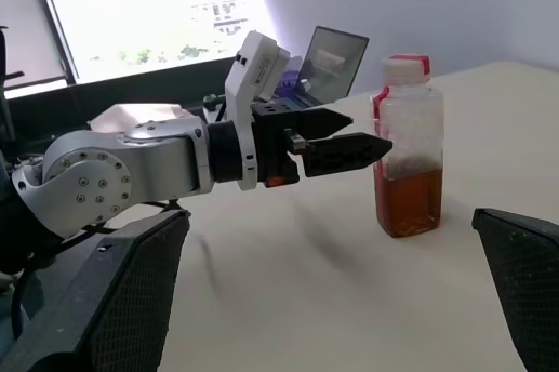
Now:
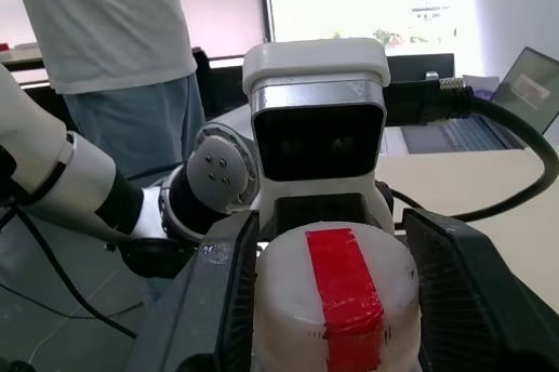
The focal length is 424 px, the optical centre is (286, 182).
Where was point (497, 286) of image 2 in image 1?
on the gripper
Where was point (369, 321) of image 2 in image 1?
moved
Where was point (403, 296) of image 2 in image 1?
moved
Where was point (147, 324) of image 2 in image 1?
on the gripper
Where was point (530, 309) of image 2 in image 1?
on the gripper
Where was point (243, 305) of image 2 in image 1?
on the gripper
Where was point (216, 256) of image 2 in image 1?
on the gripper
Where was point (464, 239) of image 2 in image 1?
on the gripper
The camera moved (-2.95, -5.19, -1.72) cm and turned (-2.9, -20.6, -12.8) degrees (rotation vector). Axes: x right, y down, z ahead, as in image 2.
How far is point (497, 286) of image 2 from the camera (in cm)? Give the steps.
Same point in image 1: it moves with the camera, so can't triangulate
Estimated depth: about 6.6 cm
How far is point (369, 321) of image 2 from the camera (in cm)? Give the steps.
Same point in image 1: it moved, so can't triangulate
Estimated depth: about 7.9 cm
